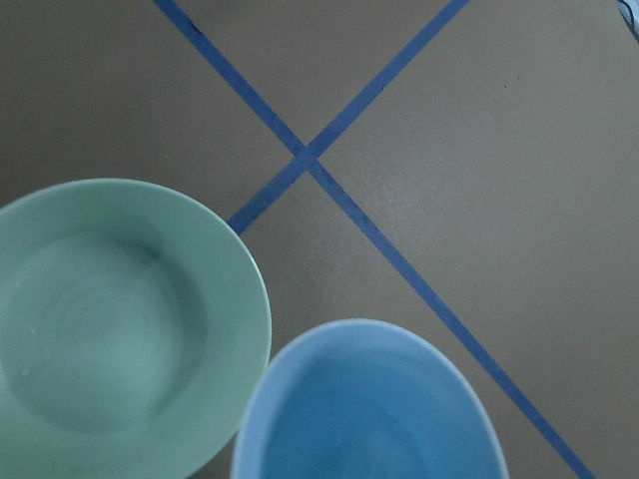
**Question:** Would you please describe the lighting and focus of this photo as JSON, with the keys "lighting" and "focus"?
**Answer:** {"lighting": "dim and fairly even", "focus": "slightly soft"}

**Question:** Please identify which of the bowl at (101,339) and point (537,181) is nearest the camera. Tell me briefly.
**Answer:** The bowl at (101,339) is the nearer one.

**Question:** need distance the bowl at (101,339) to point (197,151)
Tell me briefly.
**Answer:** About 103 mm apart.

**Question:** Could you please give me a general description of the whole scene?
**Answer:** Seen from above, a pale green bowl and a blue cup-like container sit close together on a grey-brown surface. Two strips of blue tape cross on that surface, and both containers are cut off by the edges of the photo. A small light blue object with a dark line is partly visible in the top right corner.

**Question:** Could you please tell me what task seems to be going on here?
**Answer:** It looks like a tabletop manipulation task involving open containers, though no specific action can be seen in progress.

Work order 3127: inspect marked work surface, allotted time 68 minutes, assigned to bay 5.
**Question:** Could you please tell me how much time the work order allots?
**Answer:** 68 minutes

**Question:** Which has the larger distance to the camera, point (195,70) or point (200,408)? Tell me briefly.
**Answer:** Point (195,70) is farther.

**Question:** How far is point (313,228) from me, looking through this camera? Tell me briefly.
**Answer:** That's 265 mm.

